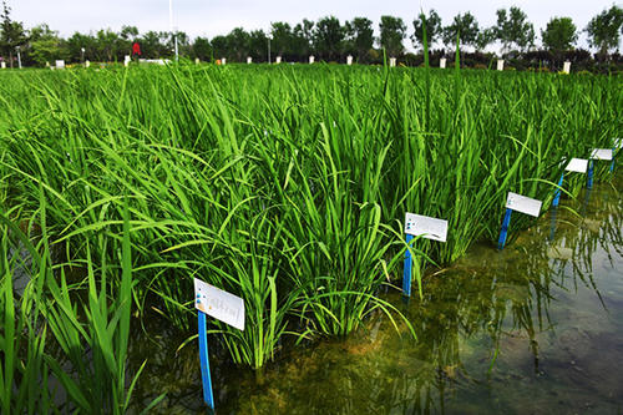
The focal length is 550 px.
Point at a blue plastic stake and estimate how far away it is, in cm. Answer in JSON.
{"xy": [204, 363], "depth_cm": 114.4}
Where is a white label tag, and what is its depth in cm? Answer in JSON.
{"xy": [219, 304], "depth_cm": 113.6}
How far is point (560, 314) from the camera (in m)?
1.565
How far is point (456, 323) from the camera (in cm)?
152.5
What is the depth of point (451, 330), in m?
1.488
